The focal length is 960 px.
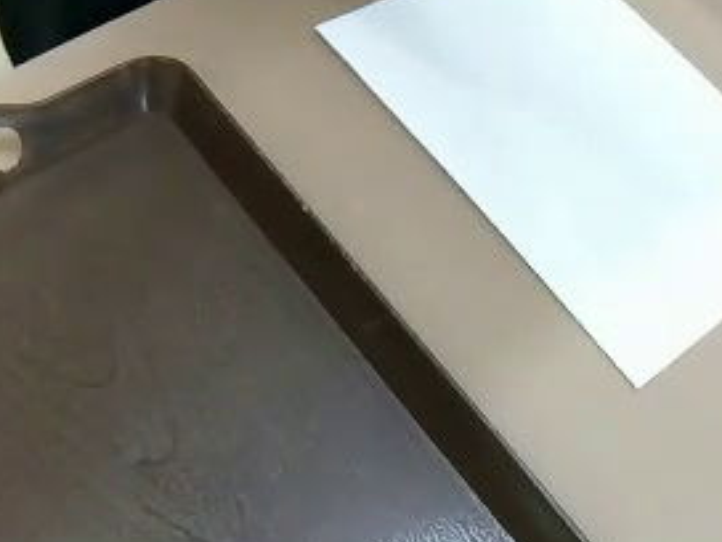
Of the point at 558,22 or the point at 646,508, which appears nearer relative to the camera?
the point at 646,508

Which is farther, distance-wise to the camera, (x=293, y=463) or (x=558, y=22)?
(x=558, y=22)

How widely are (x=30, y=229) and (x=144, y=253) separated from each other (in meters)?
0.06

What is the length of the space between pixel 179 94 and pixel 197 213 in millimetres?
74

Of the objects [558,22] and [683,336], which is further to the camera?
[558,22]

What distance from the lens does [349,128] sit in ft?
1.84

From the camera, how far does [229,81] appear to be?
566 mm

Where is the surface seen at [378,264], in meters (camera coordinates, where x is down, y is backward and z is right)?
(-0.004, -0.517, 0.009)

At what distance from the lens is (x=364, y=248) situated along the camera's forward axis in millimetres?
520

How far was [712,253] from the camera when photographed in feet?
1.83

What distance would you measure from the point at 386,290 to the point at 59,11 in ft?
1.62

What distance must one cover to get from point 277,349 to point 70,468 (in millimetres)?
119

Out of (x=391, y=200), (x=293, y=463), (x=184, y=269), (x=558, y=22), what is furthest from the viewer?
(x=558, y=22)

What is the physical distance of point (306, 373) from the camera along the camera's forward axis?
0.47 m

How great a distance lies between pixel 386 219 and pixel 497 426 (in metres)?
0.13

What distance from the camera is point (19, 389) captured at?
0.45 metres

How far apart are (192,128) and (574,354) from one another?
0.805 feet

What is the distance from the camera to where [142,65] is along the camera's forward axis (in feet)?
1.73

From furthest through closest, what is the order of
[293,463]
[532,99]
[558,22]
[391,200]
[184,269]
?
1. [558,22]
2. [532,99]
3. [391,200]
4. [184,269]
5. [293,463]

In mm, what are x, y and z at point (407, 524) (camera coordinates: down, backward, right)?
(120, -443, 22)

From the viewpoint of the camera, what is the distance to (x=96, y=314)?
47.3cm

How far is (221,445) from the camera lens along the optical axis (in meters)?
0.45

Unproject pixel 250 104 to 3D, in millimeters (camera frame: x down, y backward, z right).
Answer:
(-98, -560, -65)
